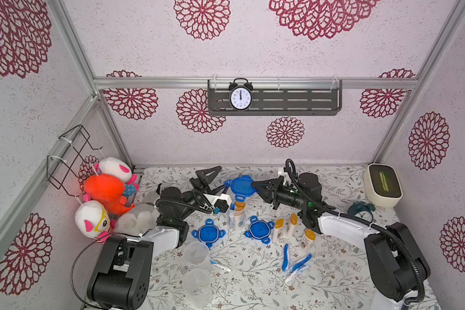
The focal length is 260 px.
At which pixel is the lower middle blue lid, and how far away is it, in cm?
(260, 230), 102.0 cm
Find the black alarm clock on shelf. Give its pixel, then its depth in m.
(241, 89), 0.910 m
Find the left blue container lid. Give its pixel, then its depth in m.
(209, 233), 1.012 m
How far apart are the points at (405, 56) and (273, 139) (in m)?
0.563
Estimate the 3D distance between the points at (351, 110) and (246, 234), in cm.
66.9
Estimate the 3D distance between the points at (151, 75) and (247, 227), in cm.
67.1
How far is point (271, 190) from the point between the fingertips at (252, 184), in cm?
9.9
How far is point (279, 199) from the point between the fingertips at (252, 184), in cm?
11.1
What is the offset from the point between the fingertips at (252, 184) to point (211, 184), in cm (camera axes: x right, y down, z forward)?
-12.6, 0.2, -8.7
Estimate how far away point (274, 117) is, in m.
1.090
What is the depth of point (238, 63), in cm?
91.4
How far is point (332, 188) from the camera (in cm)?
115.8
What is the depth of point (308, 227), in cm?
72.3
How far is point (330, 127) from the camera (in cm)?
113.1
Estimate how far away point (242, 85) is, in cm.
93.3
